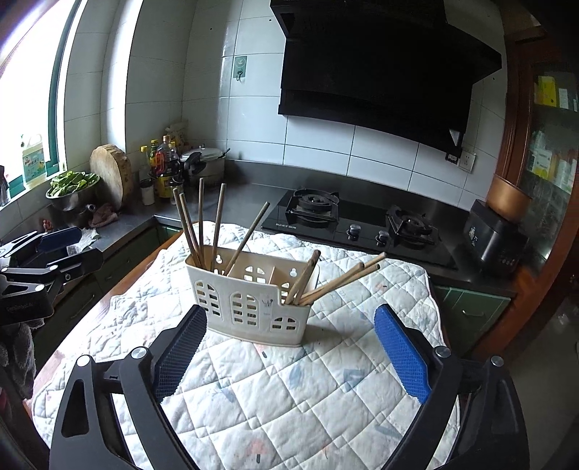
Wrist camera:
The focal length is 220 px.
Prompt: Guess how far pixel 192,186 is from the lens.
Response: Roughly 102.9 cm.

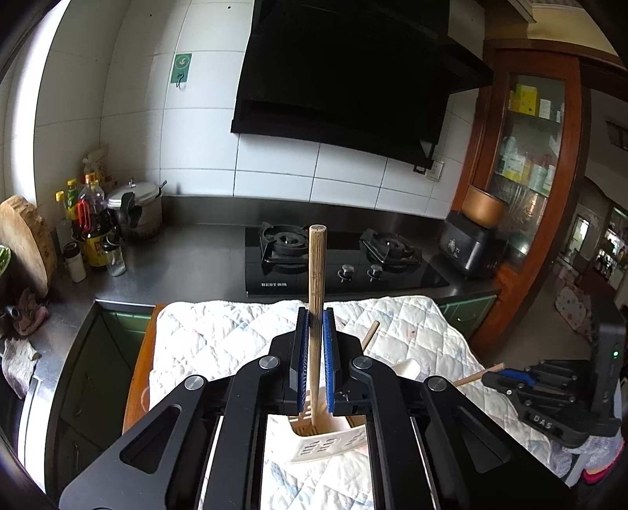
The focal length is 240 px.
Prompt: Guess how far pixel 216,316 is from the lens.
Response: Roughly 49.2 cm.

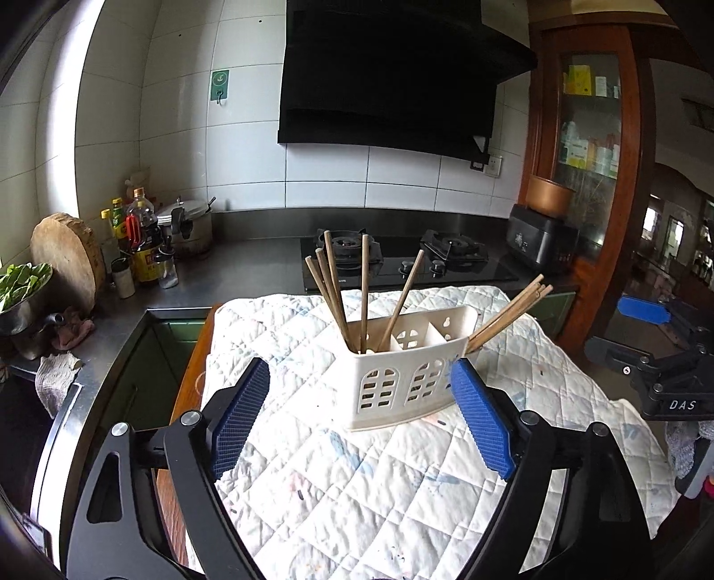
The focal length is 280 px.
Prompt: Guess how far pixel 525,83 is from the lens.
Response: Roughly 94.8 cm.

